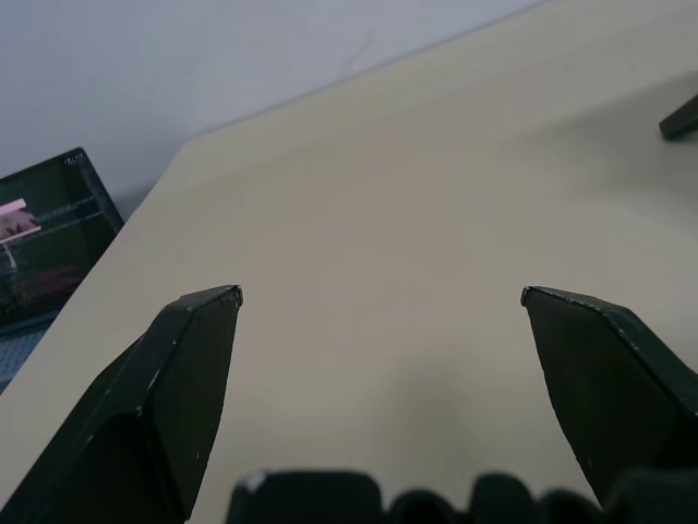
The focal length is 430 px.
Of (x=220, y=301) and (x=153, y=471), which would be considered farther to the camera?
(x=220, y=301)

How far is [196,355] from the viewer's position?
74mm

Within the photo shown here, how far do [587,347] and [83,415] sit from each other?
3.26 inches

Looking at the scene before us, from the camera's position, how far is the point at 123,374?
6.3 centimetres

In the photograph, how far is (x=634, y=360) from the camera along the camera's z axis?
2.61 inches

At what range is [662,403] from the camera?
0.201ft

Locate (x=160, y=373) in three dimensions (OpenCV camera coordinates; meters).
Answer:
(-0.028, 0.016, 0.063)

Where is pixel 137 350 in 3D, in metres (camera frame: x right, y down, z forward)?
(-0.033, 0.013, 0.067)

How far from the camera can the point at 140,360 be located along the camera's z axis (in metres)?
0.065

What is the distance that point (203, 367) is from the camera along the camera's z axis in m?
0.077

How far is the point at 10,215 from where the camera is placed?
70.9 cm

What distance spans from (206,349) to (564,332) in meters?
0.070

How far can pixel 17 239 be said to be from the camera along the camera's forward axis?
729 millimetres

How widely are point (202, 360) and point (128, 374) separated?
0.051ft

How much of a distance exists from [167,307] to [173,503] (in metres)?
0.032

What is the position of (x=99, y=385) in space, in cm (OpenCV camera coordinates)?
(-3.6, 1.8, 6.2)

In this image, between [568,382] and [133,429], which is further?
[568,382]

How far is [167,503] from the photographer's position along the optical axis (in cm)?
6.6
